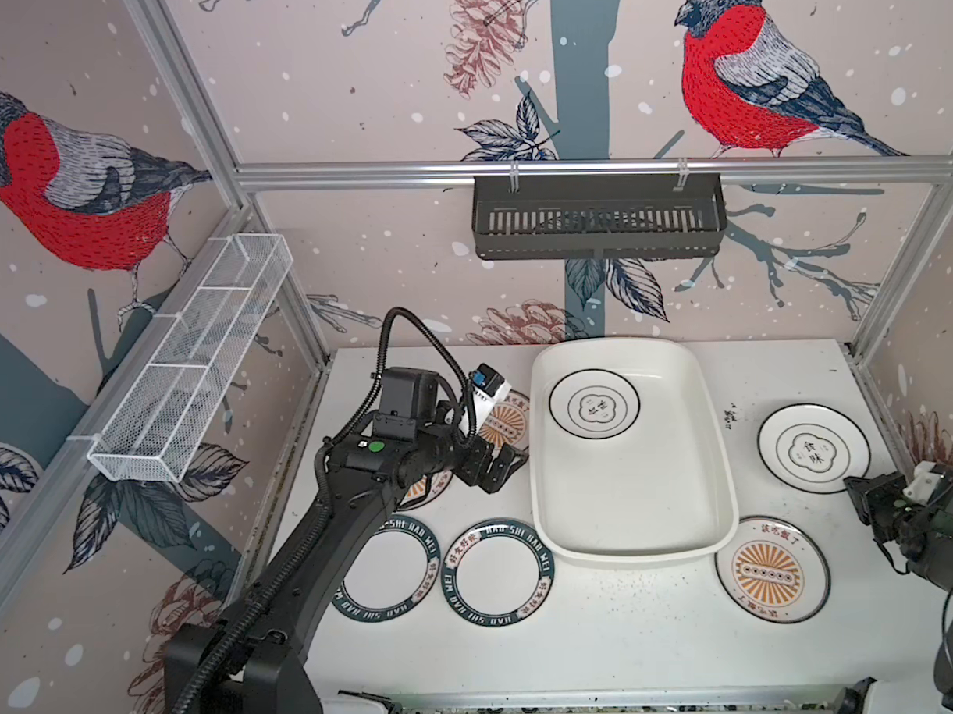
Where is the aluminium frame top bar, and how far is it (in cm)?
(872, 169), 94.0 cm
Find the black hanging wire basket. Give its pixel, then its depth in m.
(513, 218), 0.956 m
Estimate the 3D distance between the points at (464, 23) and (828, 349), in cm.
93.6
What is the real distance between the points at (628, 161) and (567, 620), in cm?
75.3
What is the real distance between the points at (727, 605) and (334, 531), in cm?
62.7
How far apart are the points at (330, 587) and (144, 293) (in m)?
0.569
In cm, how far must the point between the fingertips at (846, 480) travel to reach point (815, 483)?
5.0
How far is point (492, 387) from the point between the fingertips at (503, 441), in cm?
13.7
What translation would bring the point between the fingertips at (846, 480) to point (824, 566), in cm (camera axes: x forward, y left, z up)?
-2.1, 4.5, -13.4
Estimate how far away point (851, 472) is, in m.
0.934
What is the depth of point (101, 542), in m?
0.703
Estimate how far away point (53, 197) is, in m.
0.645
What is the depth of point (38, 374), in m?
0.627
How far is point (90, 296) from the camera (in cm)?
69.4
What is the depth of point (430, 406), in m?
0.658
